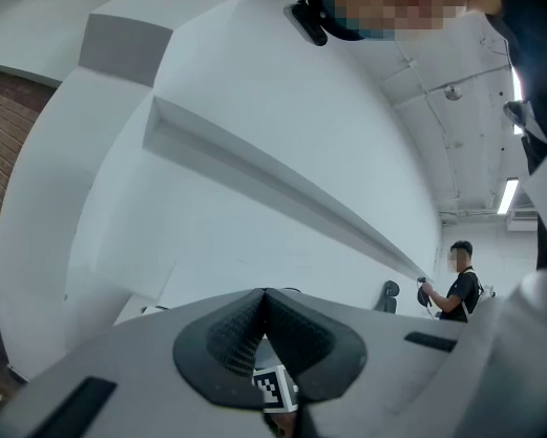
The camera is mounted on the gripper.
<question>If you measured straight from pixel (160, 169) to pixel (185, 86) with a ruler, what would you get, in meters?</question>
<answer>0.332 meters</answer>
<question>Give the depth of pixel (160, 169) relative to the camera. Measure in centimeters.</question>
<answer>53.2 centimeters</answer>
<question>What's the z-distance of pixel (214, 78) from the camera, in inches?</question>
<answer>17.8 inches</answer>
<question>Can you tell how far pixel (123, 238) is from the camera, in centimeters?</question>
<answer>45.9 centimeters</answer>
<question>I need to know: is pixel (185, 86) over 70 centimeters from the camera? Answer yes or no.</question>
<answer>No</answer>
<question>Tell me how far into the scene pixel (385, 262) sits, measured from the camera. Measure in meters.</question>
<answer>1.385 meters</answer>
